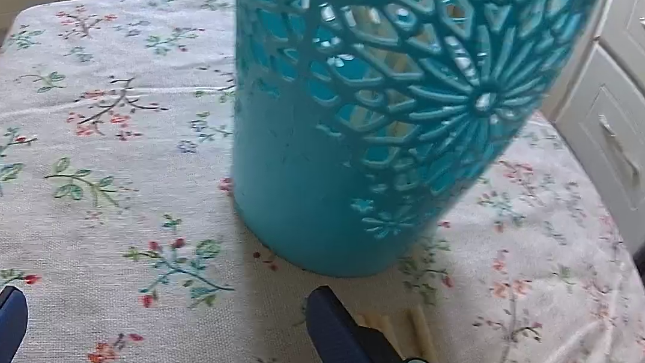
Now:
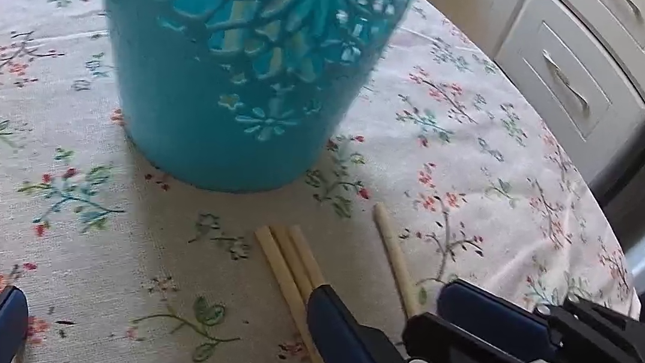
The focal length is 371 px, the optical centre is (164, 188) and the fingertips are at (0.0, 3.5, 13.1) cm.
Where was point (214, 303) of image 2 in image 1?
out of view
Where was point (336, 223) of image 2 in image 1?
[422, 312]
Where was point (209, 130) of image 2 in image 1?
[331, 223]
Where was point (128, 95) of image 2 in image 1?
[249, 174]
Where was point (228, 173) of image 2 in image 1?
[336, 260]
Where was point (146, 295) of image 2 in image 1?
out of view
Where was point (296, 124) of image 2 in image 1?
[412, 225]
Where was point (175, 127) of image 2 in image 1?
[296, 215]
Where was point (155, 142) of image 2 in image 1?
[270, 223]
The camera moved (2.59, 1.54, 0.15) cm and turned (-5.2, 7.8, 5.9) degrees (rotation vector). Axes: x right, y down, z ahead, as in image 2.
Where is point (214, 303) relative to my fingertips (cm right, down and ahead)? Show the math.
Same point in image 1: out of view, so can't triangulate
Estimated depth: about 12.1 cm
Right of the camera: about 1.7 cm
Down from the camera: about 3.9 cm
From the fingertips = (right, down, depth) - fingertips = (1.7, 3.9, 12.1) - (0.0, 3.5, 13.1) = (1.7, 0.4, -1.0) cm
Is that point where the fingertips would close? yes
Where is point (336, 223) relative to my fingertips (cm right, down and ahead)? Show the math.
Same point in image 1: (422, 312)
Lens distortion: too large to triangulate
Estimated depth: about 14.0 cm
Right of the camera: about 7.0 cm
Down from the camera: about 1.4 cm
From the fingertips = (right, down, depth) - fingertips = (7.0, 1.4, 14.0) - (0.0, 3.5, 13.1) = (7.0, -2.1, 0.9) cm
Is that point where the fingertips would close? no
